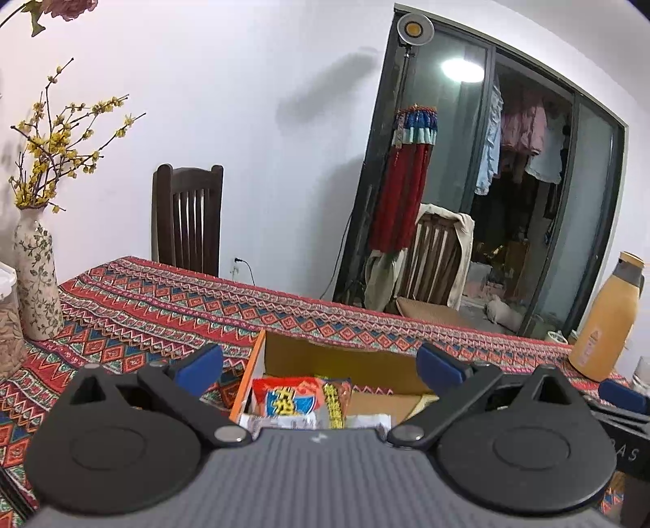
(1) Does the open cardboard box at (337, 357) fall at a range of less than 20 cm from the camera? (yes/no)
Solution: No.
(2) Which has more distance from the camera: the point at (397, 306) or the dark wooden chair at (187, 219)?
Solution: Comparing the point at (397, 306) and the dark wooden chair at (187, 219), the more distant object is the point at (397, 306).
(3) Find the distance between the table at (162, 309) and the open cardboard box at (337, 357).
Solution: A straight line from the table at (162, 309) to the open cardboard box at (337, 357) would be 31.9 cm long.
